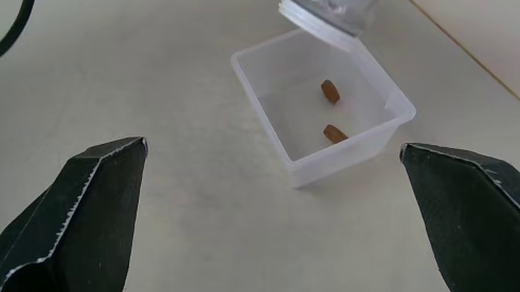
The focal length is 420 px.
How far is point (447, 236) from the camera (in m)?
0.08
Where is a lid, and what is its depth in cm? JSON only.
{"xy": [291, 8], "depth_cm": 18.7}
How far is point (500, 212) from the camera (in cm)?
6.8
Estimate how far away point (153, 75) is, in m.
0.32
